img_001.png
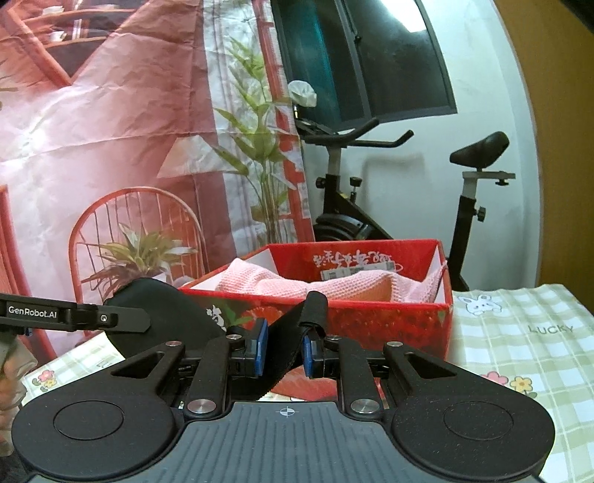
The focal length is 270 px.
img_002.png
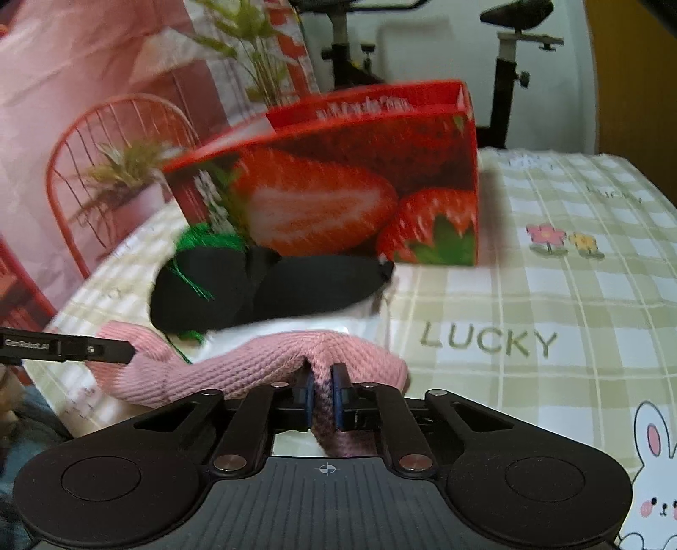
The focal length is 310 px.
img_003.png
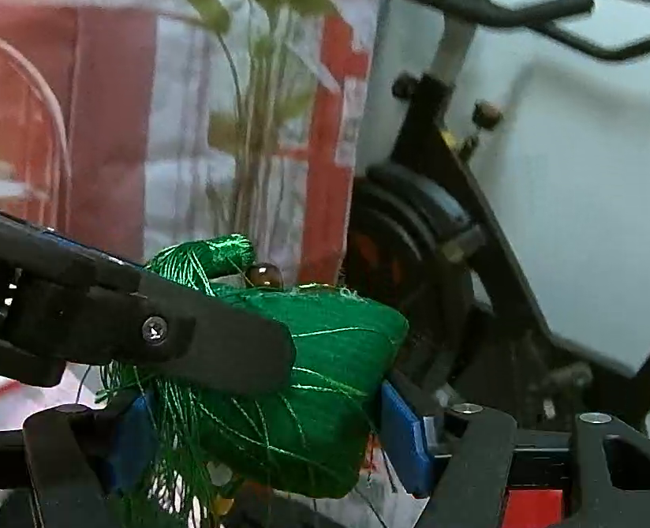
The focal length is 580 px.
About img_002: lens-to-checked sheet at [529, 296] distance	20 cm.
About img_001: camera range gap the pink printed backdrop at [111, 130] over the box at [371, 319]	36 cm.
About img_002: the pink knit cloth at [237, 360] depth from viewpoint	15 cm.
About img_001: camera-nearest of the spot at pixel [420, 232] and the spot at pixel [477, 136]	The spot at pixel [477, 136].
